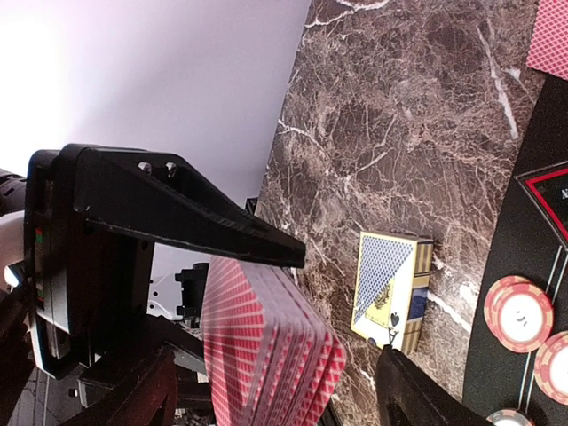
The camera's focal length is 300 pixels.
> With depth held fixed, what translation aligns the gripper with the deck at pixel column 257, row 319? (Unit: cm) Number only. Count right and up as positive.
-0.5, 3.5
